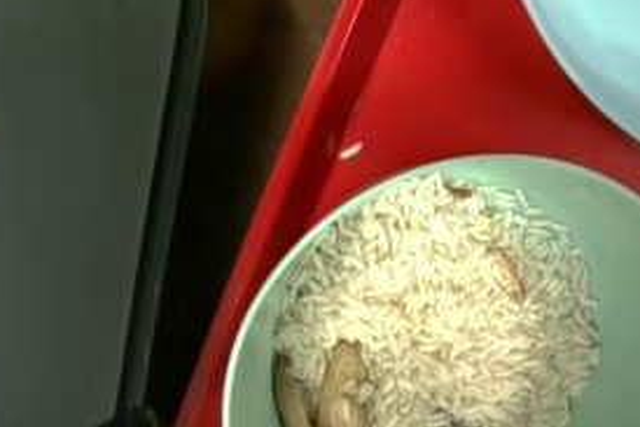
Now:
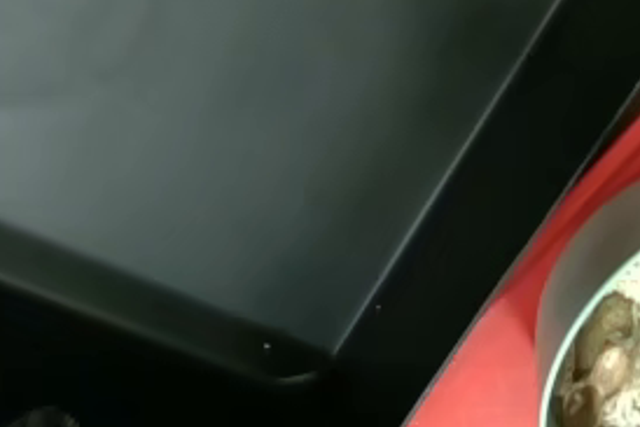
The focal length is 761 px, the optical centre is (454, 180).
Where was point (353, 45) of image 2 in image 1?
out of view
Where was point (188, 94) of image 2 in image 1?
out of view
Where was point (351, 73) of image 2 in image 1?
out of view
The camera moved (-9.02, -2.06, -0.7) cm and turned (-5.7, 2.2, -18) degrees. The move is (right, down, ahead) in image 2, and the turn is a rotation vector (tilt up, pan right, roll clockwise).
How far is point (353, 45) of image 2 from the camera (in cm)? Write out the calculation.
Same point in image 1: out of view, so can't triangulate
Estimated depth ≈ 18.5 cm
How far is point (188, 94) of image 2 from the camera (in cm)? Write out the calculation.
Same point in image 1: out of view, so can't triangulate
Estimated depth ≈ 18.3 cm
